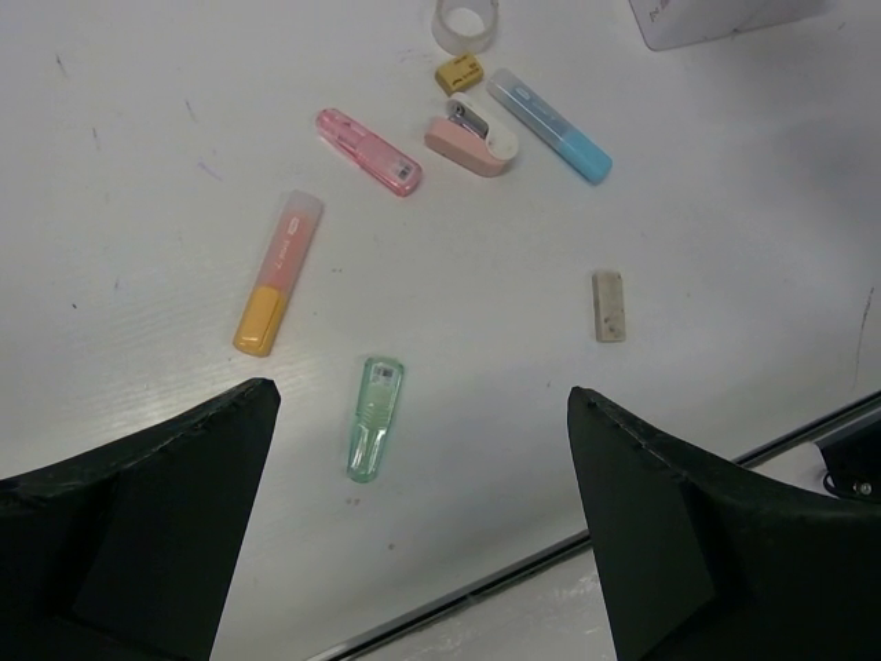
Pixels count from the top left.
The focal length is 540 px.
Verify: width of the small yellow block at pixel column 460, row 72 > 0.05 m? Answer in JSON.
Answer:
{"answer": false}
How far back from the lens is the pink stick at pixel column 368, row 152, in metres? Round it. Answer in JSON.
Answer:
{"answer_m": 0.39}
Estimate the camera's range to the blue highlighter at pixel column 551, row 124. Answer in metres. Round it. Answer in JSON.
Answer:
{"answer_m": 0.42}
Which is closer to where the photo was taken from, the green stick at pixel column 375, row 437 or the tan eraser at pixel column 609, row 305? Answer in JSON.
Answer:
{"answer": "green stick"}
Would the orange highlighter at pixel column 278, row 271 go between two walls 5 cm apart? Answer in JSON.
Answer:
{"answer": true}
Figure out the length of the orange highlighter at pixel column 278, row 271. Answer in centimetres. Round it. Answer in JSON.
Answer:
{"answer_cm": 12}
